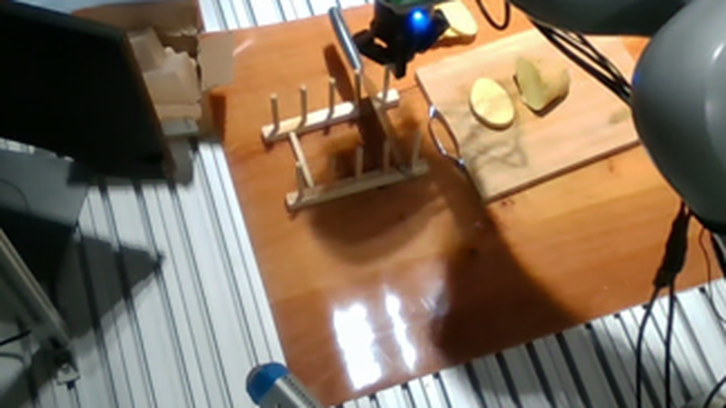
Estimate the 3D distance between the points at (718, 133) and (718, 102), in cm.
2.5
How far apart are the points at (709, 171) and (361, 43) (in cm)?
55.6
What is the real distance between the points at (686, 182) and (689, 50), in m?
0.111
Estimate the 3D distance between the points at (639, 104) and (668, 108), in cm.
3.4
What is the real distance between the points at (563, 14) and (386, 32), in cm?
37.9
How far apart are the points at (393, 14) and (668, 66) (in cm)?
46.0
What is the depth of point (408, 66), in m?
1.324
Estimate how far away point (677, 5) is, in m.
0.903
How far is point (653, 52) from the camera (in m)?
0.852
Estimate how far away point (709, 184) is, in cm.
84.0
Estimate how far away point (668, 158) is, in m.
0.839
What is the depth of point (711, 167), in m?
0.824
